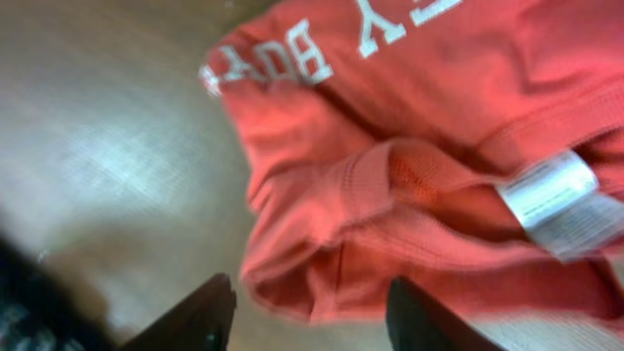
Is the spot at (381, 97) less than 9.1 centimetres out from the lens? no
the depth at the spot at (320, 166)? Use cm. It's about 15.9 centimetres away.
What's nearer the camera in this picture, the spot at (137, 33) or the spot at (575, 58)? Looks like the spot at (575, 58).
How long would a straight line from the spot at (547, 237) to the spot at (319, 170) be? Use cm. Roughly 10.7 centimetres.
